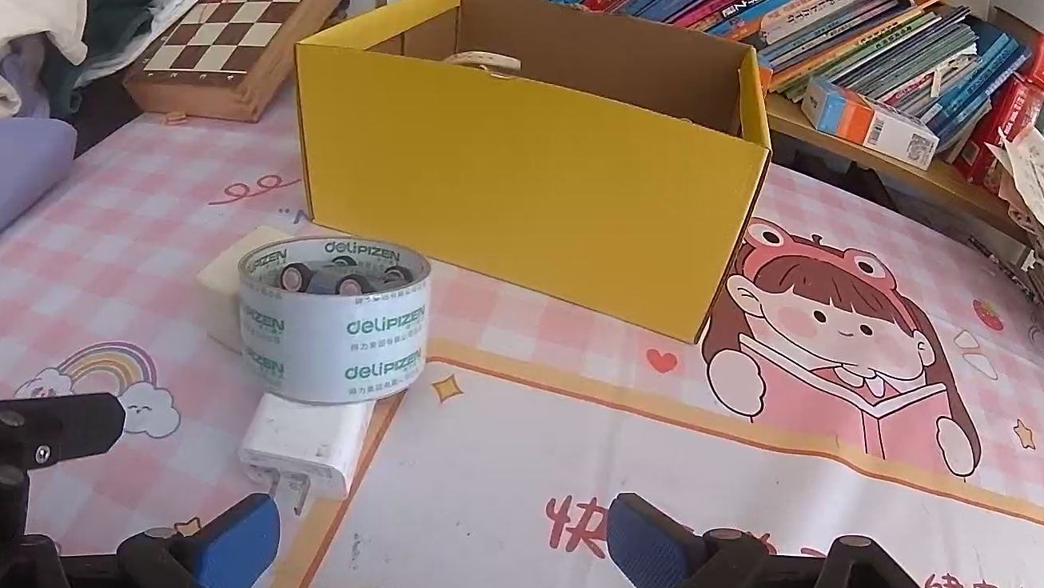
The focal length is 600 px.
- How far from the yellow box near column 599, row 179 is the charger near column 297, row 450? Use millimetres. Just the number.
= 177
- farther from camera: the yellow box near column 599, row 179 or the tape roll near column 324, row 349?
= yellow box
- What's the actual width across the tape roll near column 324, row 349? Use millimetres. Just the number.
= 75
